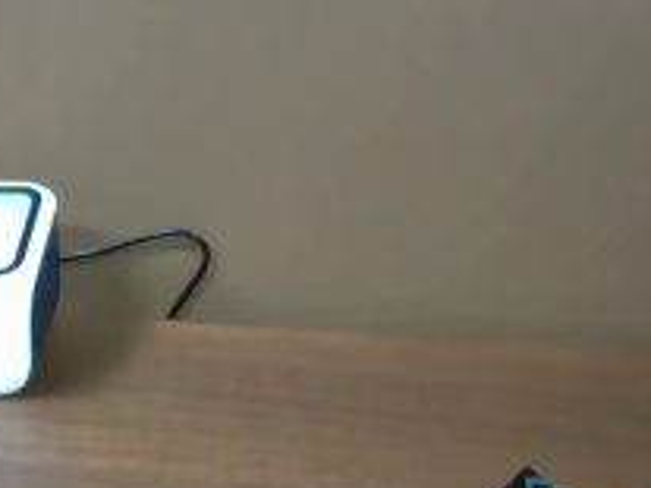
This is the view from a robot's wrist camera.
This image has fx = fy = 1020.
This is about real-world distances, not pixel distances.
I want to know how far the spot at (643, 439) is from the spot at (4, 29). -> Approx. 42.0 cm.
distance from camera to the spot at (4, 29)? -> Approx. 60.3 cm.
Estimate how far the spot at (199, 319) lies from the spot at (649, 480) in the physical scene. -> Approx. 28.9 cm.
Can you tell me whether the spot at (643, 439) or the spot at (523, 124) is closer to the camera? -> The spot at (643, 439).
Nearer to camera: the spot at (511, 111), or the spot at (649, 480)? -> The spot at (649, 480).
Tell me the distance from the viewpoint to the spot at (199, 319). -> Approx. 65.8 cm.
What distance separates the spot at (180, 215) from the camera? -> Approx. 63.6 cm.
Using depth, how far is the spot at (180, 215) from the spot at (523, 124)? -> Approx. 20.6 cm.
